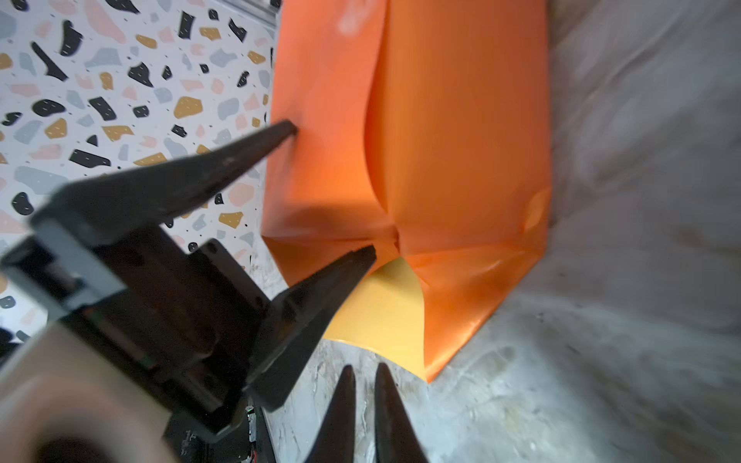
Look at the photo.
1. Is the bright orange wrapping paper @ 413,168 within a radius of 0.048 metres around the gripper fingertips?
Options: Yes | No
No
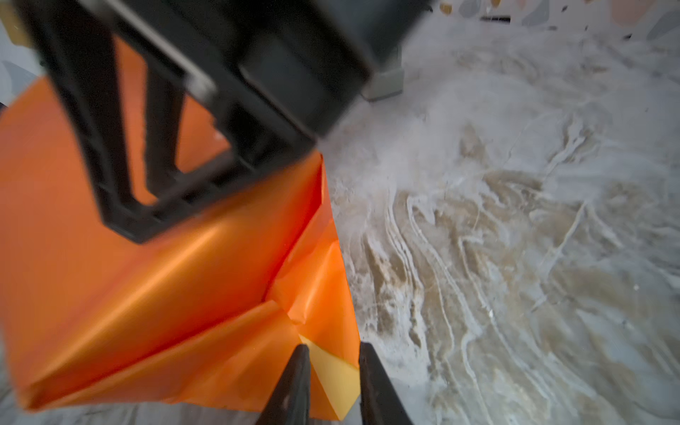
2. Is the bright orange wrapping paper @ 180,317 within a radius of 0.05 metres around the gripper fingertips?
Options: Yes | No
No
